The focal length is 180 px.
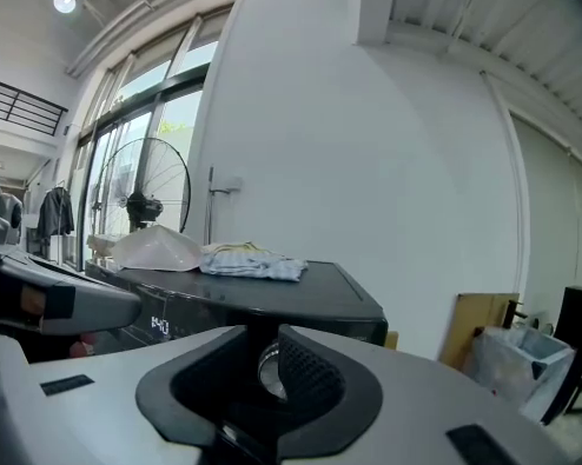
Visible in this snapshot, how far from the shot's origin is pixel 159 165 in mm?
1328

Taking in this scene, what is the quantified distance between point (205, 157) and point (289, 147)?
52.0 centimetres

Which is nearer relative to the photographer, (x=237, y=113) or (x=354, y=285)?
(x=354, y=285)

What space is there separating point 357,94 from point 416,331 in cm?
139.2

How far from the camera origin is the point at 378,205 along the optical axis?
34.68 inches

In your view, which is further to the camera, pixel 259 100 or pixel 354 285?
pixel 259 100

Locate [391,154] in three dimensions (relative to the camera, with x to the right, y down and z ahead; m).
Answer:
(0.551, -0.417, 0.878)

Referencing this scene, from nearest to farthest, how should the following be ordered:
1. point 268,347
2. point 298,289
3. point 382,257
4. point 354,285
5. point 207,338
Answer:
point 207,338 < point 268,347 < point 298,289 < point 354,285 < point 382,257

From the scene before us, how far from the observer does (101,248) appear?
85.2 centimetres

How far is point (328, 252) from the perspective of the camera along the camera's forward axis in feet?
2.955

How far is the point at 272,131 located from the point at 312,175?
0.358m

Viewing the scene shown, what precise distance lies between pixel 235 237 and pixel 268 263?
0.650m

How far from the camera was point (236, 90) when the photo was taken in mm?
977

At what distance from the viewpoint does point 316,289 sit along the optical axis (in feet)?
0.947

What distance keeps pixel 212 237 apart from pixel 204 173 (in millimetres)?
397

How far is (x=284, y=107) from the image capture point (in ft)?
3.088

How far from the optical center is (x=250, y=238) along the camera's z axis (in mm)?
941

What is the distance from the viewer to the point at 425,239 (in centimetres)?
85.0

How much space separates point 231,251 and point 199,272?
0.570ft

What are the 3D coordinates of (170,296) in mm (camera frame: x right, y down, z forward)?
(-151, 81, 187)

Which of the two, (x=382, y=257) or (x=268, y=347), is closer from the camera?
(x=268, y=347)

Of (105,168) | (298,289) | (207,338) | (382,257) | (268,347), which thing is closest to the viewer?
(207,338)

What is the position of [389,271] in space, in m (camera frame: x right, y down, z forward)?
(0.510, 0.196, 0.866)
